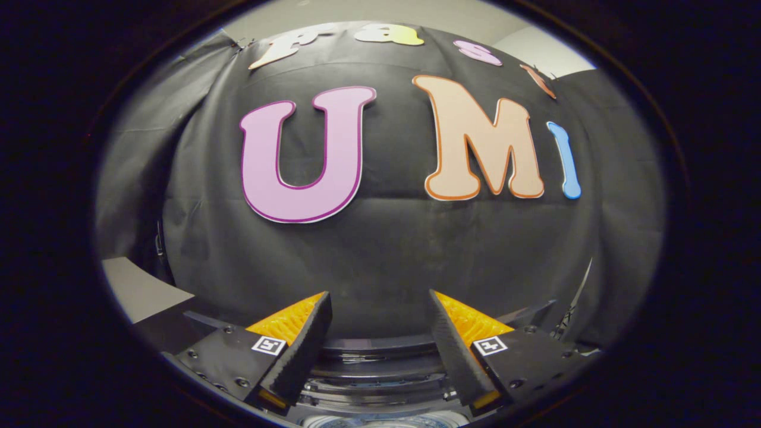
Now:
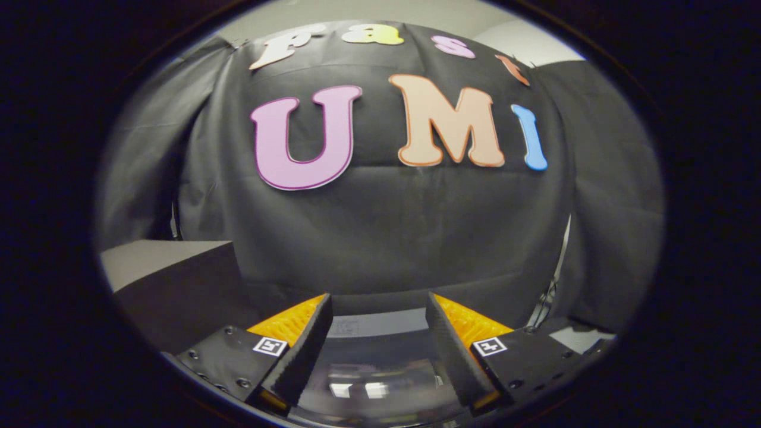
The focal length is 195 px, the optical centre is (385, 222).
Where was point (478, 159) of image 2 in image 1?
[519, 189]
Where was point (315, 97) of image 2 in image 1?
[316, 101]
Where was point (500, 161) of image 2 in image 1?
[540, 192]
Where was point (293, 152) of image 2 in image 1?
[285, 172]
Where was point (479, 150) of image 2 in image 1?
[519, 178]
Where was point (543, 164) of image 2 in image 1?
[578, 191]
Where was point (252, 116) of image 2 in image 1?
[241, 123]
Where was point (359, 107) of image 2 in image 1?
[373, 115]
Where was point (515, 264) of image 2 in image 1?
[539, 305]
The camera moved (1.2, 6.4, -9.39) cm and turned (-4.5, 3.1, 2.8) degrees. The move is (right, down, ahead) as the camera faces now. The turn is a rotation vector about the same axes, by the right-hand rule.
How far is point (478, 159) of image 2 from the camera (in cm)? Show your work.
In image 1: (519, 189)
Lens distortion: too large to triangulate
Depth by eye ≈ 41.1 cm
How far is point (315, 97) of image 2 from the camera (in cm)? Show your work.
In image 1: (316, 101)
Lens distortion: too large to triangulate
Depth by eye ≈ 33.4 cm
